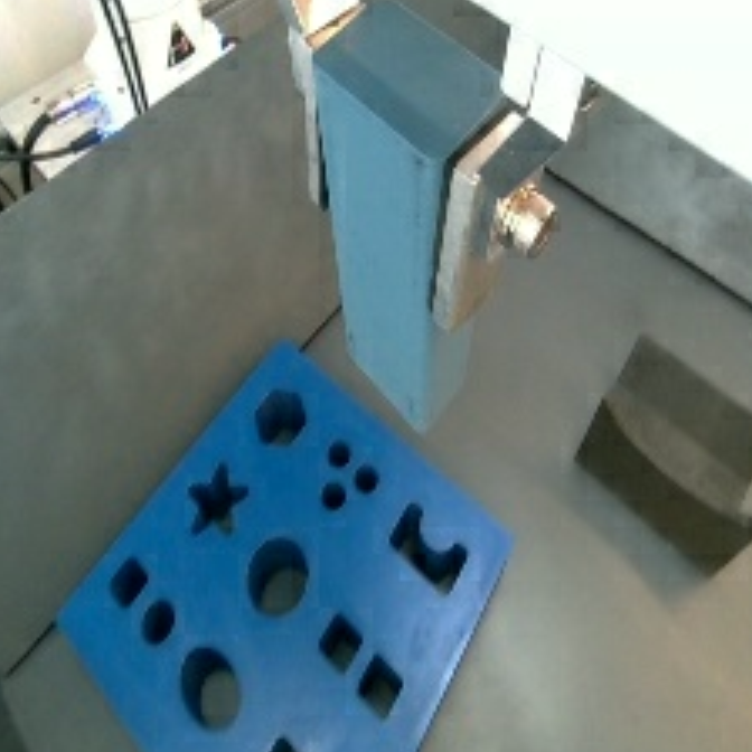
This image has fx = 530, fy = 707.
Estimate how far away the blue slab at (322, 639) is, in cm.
33.3
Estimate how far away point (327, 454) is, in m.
0.403
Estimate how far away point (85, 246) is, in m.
0.401
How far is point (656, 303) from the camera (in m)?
0.528
